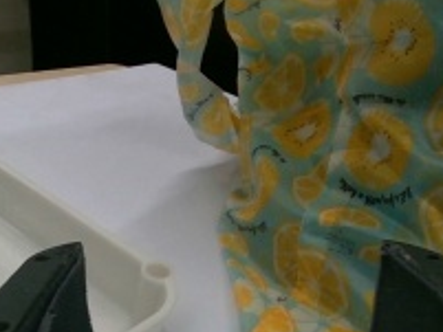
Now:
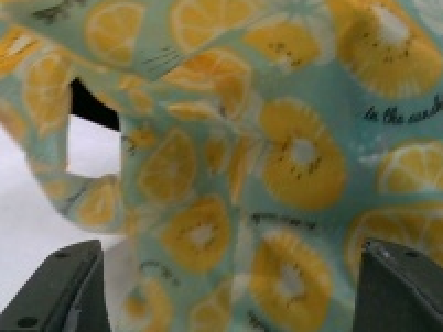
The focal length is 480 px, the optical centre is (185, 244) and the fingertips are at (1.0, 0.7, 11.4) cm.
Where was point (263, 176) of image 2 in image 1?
[366, 66]
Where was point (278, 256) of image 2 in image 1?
[371, 129]
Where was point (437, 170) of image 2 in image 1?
out of view
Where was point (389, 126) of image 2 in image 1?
out of view
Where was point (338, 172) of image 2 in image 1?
[428, 48]
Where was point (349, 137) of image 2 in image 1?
[440, 16]
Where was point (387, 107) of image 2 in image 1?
out of view
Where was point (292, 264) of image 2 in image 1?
[381, 133]
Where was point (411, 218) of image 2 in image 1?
out of view
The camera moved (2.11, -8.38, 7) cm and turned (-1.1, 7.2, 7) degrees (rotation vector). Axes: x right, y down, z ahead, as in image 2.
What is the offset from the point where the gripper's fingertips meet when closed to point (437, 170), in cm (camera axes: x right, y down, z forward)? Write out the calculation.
Match in image 1: out of view, so can't triangulate
Depth ≈ 16.2 cm
Right of the camera = (x - centre x) * depth / focal length = (437 - 185) * 16.2 / 480 = 8.5 cm
Down from the camera = (y - centre y) * depth / focal length = (170 - 244) * 16.2 / 480 = -2.5 cm
From the fingertips = (right, down, depth) - fingertips = (8.5, -2.5, 16.2) - (1.0, 0.7, 11.4) = (7.5, -3.2, 4.8) cm
If I closed now, would that point be between the fingertips? no
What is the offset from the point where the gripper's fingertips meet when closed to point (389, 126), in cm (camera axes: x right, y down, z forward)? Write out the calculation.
Match in image 1: out of view, so can't triangulate
Depth ≈ 15.7 cm
Right of the camera = (x - centre x) * depth / focal length = (389 - 185) * 15.7 / 480 = 6.7 cm
Down from the camera = (y - centre y) * depth / focal length = (126 - 244) * 15.7 / 480 = -3.9 cm
From the fingertips = (right, down, depth) - fingertips = (6.7, -3.9, 15.7) - (1.0, 0.7, 11.4) = (5.7, -4.6, 4.3) cm
If I closed now, would that point be between the fingertips? no
